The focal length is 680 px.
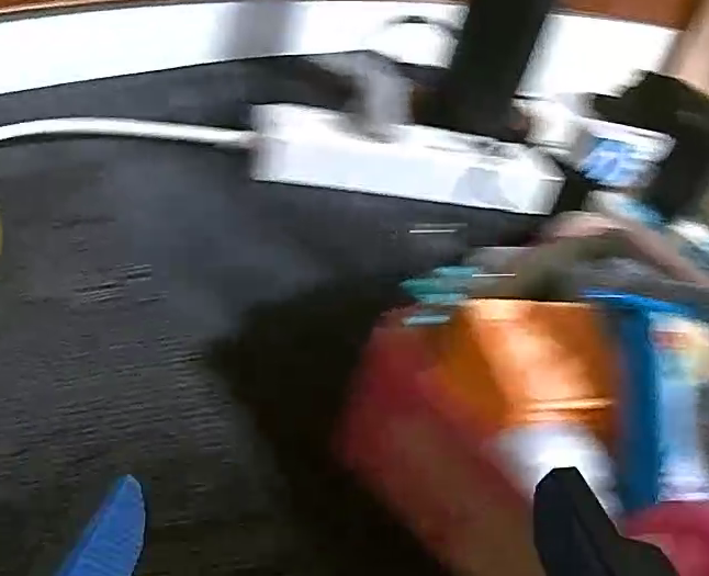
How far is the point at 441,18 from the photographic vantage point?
0.66 m

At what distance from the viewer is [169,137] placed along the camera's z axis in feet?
1.27

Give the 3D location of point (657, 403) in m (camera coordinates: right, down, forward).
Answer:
(0.101, 0.038, 0.207)

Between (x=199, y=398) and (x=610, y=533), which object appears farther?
(x=199, y=398)

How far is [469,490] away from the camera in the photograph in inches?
7.87

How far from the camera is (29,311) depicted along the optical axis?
256 millimetres

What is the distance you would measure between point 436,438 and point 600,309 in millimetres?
88

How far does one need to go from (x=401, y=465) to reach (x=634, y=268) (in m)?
0.16

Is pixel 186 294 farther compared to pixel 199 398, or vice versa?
pixel 186 294

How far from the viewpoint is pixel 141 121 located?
40.1 cm

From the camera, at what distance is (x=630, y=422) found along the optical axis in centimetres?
21.3

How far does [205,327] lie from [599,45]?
88.3cm

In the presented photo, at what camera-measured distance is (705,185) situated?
39.6cm

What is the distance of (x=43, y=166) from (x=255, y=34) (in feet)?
0.83

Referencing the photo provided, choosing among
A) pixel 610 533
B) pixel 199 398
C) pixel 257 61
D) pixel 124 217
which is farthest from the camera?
pixel 257 61

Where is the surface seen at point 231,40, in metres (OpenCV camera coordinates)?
(-0.098, -0.199, 0.511)

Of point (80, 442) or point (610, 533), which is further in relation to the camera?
point (80, 442)

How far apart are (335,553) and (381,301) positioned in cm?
13.9

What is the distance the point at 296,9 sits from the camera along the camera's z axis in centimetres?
53.4

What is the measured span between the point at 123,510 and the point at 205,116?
0.36 m

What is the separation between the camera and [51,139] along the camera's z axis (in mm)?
355

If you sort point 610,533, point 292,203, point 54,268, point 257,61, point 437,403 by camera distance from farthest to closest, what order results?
point 257,61 → point 292,203 → point 54,268 → point 437,403 → point 610,533

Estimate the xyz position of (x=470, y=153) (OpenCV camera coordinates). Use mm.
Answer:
(73, -85, 416)
